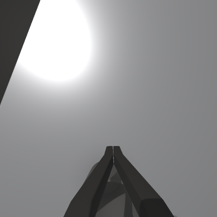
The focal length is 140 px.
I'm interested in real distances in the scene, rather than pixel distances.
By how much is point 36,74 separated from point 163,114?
0.828 ft

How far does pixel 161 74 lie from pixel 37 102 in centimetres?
24.3

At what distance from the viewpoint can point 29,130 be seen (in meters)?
0.251

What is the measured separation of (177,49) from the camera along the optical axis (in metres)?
0.278

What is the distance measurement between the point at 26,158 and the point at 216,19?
465 mm

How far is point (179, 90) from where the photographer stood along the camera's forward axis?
27.3 centimetres

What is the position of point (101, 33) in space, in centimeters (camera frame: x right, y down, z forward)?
(-1.4, -14.7, 27.0)

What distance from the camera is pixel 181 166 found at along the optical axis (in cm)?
26.5

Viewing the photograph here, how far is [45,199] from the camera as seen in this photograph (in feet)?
0.807

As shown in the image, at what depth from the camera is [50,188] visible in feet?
0.812

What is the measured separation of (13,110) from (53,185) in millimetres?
153

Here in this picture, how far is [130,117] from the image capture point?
0.264 metres

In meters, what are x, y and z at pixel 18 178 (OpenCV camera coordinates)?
(-0.159, 0.124, 0.245)

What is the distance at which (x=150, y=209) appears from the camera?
0.229 feet

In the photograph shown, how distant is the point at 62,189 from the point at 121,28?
1.064 feet

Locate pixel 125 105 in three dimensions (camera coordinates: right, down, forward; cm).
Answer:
(3.2, -0.7, 26.5)

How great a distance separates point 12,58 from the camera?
3.199ft
